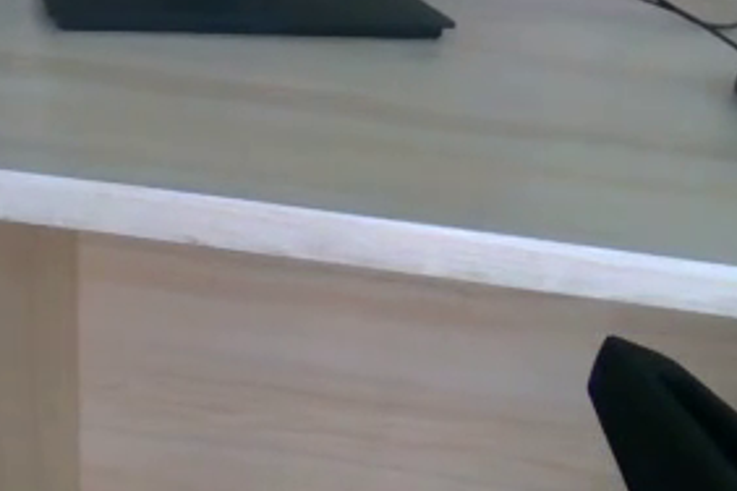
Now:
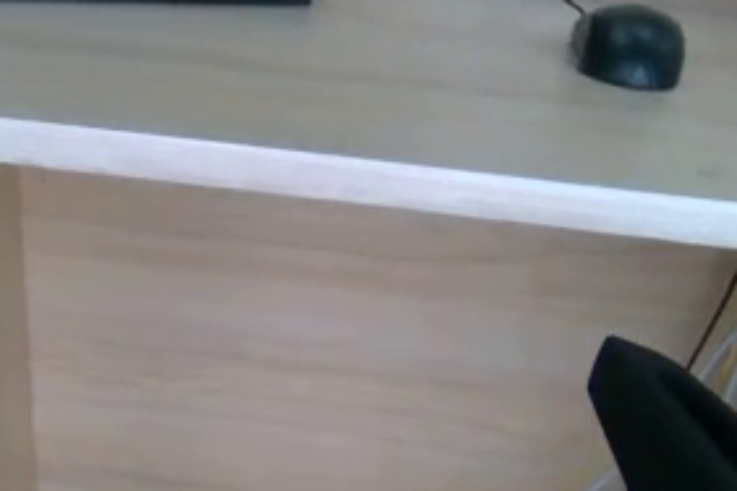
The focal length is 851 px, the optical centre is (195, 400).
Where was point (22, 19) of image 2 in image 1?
[135, 54]
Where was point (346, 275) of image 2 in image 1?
[424, 310]
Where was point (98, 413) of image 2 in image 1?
[150, 447]
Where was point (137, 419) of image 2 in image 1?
[192, 453]
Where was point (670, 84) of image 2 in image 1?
out of view
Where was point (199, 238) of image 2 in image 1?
[271, 270]
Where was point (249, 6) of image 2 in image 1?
[376, 39]
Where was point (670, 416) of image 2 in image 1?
on the gripper
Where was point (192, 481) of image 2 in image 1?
out of view
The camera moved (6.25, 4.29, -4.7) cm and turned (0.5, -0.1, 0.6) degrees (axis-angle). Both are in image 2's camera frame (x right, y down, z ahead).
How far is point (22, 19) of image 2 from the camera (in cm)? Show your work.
Match in image 1: (135, 54)
Lens distortion: small
Corrected for the turn = (135, 54) rotated by (-0.5, 0.1, -0.6) degrees = (133, 63)
Disparity in x = 133 − 22 = 111 px
Pixels from centre = 133 − 195 = -62 px
Depth = (focal length × move right − pixels from centre × move ahead) / disparity = (851 × 6.25 − (-62) × (-4.7)) / 111 = (5318.75 − 291.4) / 111 = 5027.35 / 111 = 45.3 cm
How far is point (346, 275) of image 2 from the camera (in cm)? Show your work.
Match in image 1: (424, 310)
Lens distortion: small
Corrected for the turn = (424, 310) rotated by (-0.5, 0.1, -0.6) degrees = (424, 315)
Disparity in x = 424 − 346 = 78 px
Pixels from centre = 424 − 195 = 229 px
Depth = (focal length × move right − pixels from centre × move ahead) / disparity = (851 × 6.25 − 229 × (-4.7)) / 78 = (5318.75 − (-1076.3)) / 78 = 6395.05 / 78 = 82.0 cm
